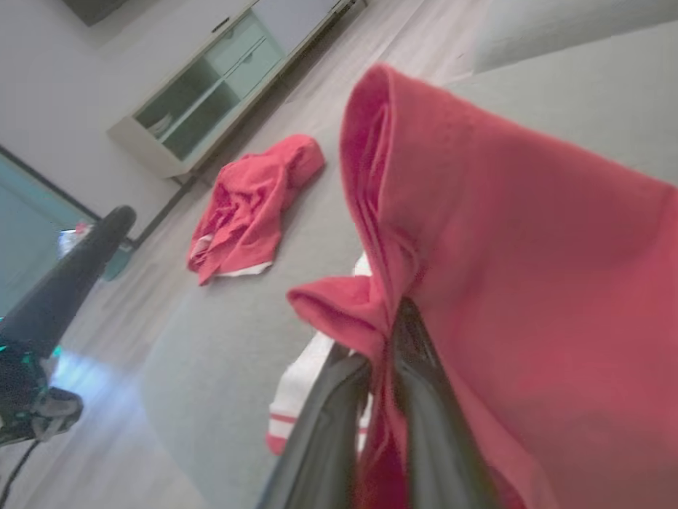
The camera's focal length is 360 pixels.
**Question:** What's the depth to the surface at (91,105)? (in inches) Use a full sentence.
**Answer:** From the viewpoint of this photo, the surface at (91,105) is 81 in away.

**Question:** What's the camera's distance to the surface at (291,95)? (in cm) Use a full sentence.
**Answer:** The surface at (291,95) has a depth from the camera of 243 cm.

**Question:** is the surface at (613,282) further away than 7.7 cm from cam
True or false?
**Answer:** True.

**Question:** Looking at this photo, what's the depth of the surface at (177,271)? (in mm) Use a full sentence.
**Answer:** The depth of the surface at (177,271) is 1662 mm.

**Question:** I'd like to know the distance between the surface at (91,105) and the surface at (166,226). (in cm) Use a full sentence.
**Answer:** The vector from the surface at (91,105) to the surface at (166,226) has a length of 71 cm.

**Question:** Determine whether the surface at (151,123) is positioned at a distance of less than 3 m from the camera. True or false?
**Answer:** True.

